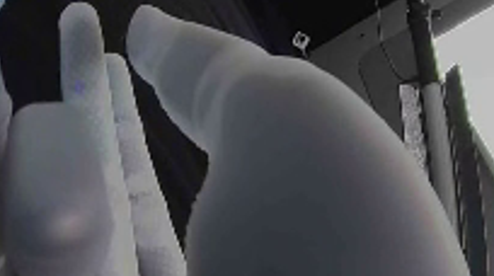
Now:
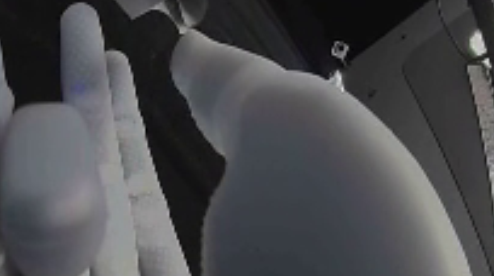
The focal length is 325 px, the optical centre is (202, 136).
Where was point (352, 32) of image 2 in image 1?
[313, 27]
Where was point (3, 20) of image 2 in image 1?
out of view
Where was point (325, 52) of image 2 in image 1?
[286, 41]
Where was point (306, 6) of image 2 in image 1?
out of view
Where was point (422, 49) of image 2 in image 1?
[379, 50]
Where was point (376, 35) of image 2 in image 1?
[336, 31]
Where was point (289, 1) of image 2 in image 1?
out of view
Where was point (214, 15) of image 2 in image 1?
[181, 0]
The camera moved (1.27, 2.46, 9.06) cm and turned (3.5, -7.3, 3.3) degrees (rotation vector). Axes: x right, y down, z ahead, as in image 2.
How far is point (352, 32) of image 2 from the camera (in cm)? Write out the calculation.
Same point in image 1: (313, 27)
Lens distortion: too large to triangulate
Depth ≈ 284.7 cm
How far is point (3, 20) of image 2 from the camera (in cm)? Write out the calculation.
Same point in image 1: out of view, so can't triangulate
Depth ≈ 72.3 cm
